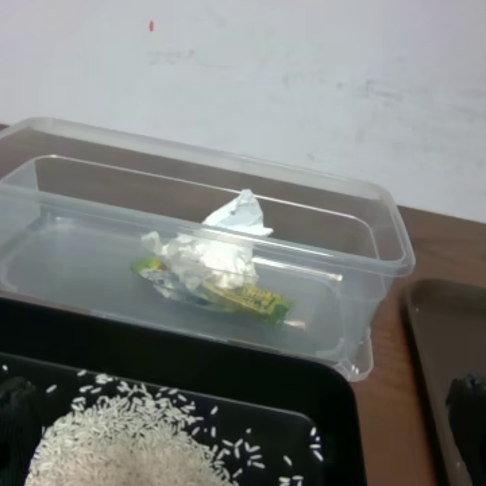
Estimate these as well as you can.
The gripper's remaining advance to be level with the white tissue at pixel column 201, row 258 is 18.0 cm.
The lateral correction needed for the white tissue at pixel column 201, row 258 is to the left.
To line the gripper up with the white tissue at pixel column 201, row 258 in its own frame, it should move 2.6 cm left and 6.1 cm down.
